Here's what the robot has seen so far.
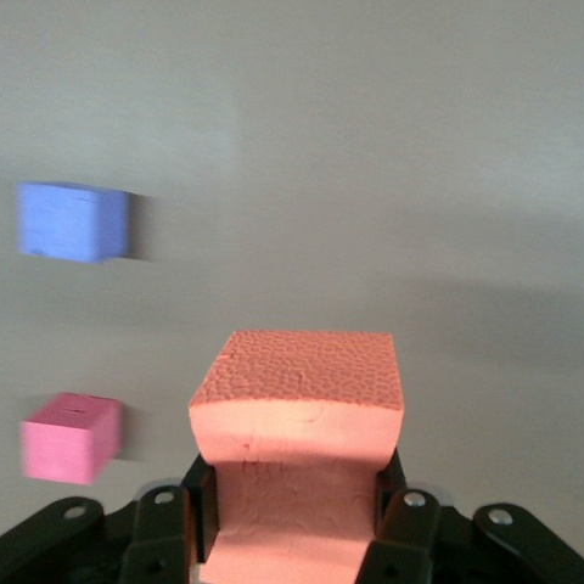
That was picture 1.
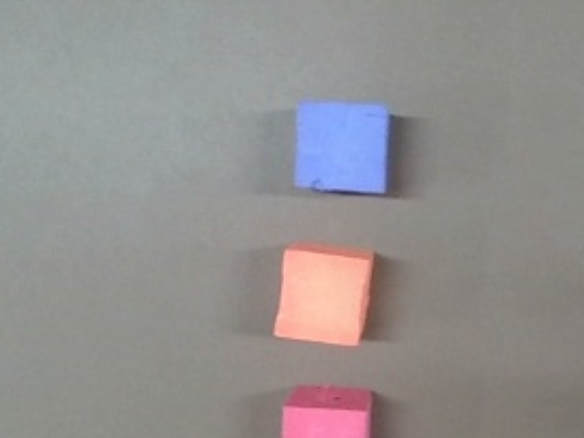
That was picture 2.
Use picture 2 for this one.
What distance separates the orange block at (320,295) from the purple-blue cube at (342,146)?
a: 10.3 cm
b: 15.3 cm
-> a: 10.3 cm
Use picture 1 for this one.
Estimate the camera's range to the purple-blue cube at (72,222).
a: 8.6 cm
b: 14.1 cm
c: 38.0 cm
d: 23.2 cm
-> c: 38.0 cm
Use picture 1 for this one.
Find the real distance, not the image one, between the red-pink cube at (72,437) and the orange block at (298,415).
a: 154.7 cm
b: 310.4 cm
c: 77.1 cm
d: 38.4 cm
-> d: 38.4 cm
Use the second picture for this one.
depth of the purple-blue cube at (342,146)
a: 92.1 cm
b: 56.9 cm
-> b: 56.9 cm
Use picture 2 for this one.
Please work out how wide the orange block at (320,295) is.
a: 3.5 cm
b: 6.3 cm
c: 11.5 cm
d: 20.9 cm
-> b: 6.3 cm
